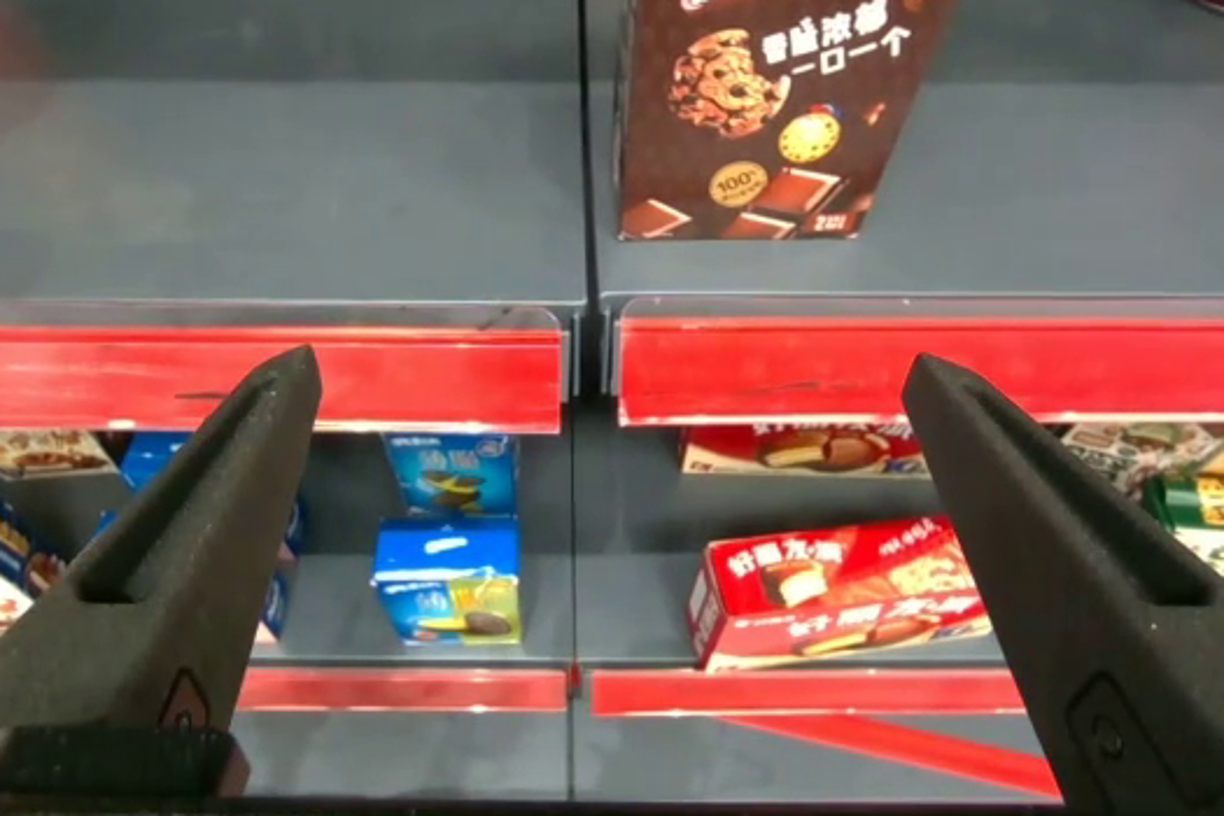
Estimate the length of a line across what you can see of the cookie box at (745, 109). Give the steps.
Real span ≈ 9.2 cm
Endpoints: (618, 109), (908, 109)
Span in the image = 908 - 618 = 290 px
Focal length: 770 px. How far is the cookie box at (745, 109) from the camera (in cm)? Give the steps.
Depth = focal length × real span / span in the image = 770 × 9.2 / 290 = 24.4 cm
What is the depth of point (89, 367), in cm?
27.5
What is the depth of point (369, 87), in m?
0.348
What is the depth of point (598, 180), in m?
0.312
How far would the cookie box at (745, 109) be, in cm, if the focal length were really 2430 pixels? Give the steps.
Depth = focal length × real span / span in the image = 2430 × 9.2 / 290 = 77.1 cm
